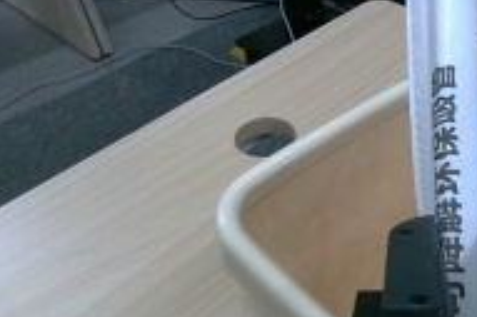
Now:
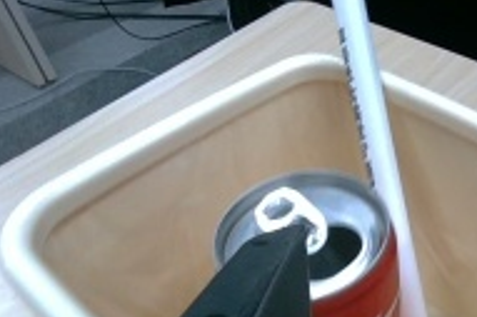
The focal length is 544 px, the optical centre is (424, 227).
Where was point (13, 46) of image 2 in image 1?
[75, 19]
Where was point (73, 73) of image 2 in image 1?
[128, 48]
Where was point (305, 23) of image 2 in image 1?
[385, 23]
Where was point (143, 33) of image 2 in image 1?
[197, 13]
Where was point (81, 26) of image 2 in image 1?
[136, 2]
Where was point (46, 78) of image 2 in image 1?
[102, 52]
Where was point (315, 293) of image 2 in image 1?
out of view
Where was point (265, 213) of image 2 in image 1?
hidden
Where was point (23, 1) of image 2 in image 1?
out of view
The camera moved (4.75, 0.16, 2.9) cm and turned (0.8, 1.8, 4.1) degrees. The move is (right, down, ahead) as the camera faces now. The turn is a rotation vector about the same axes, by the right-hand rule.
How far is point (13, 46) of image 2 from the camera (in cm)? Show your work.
Same point in image 1: (75, 19)
Lens distortion: too large to triangulate
Depth ≈ 144.9 cm
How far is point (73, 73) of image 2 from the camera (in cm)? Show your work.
Same point in image 1: (128, 48)
Lens distortion: small
Corrected for the turn = (128, 48) rotated by (-0.8, -1.8, -4.1) degrees = (95, 76)
Parallax in x = 95 − 73 = 22 px
Pixels from centre = 95 − 424 = -329 px
Depth = (focal length × move right − pixels from centre × move ahead) ÷ parallax = (544 × 4.75 − (-329) × 2.9) ÷ 22 = (2584 − (-954.1)) ÷ 22 = 3538.1 ÷ 22 = 160.8 cm
